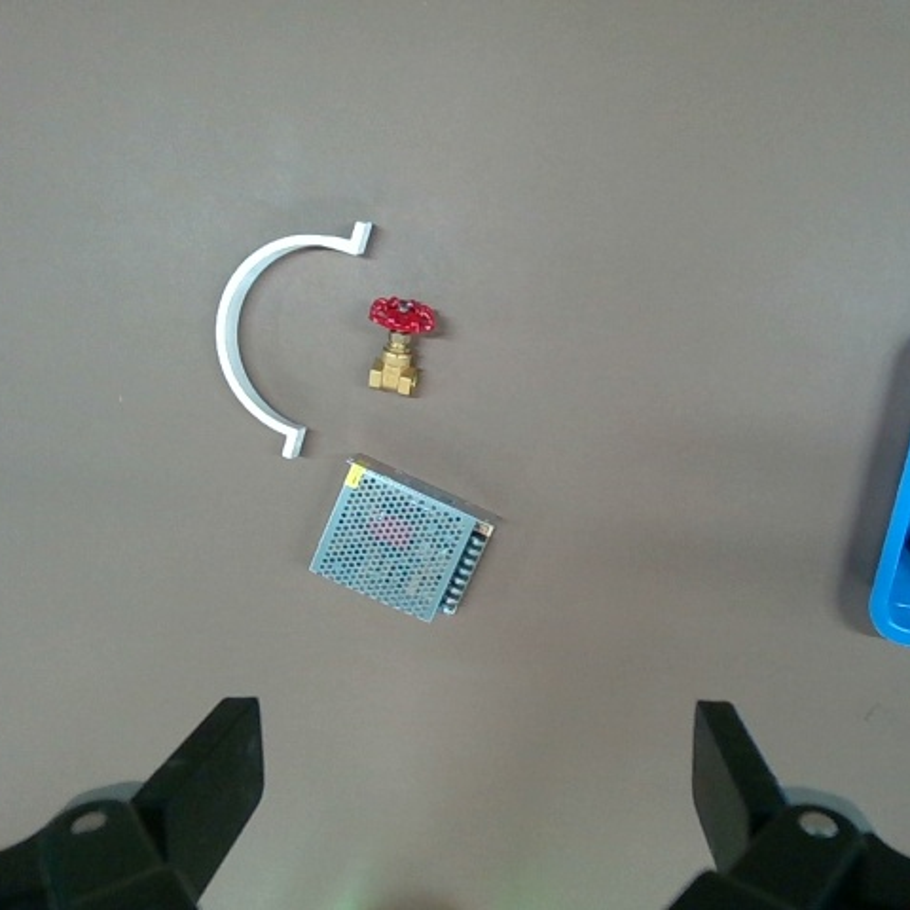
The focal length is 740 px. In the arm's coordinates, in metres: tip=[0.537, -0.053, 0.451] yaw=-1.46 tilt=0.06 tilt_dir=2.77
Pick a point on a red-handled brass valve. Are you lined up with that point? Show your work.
Red-handled brass valve: pixel (406, 317)
Spot straight below the gripper: (527, 459)
Error right in the picture ≈ -0.089 m
Error up in the picture ≈ 0.117 m
Picture right, in the arm's axes = (cos(yaw), sin(yaw)) = (cos(-1.46), sin(-1.46)) = (0.111, -0.994)
Picture up, in the arm's axes = (-sin(yaw), cos(yaw)) = (0.994, 0.111)
Move = error right × picture right + error up × picture up = -0.089 × (0.111, -0.994) + 0.117 × (0.994, 0.111) = (0.106, 0.101) m
Target = tip + move = (0.537, -0.053) + (0.106, 0.101) = (0.643, 0.048) m
Distance to move = √(0.106² + 0.101²) = 0.146 m
Lined up (within 0.02 m)? 0.146 ≥ 0.02, so no
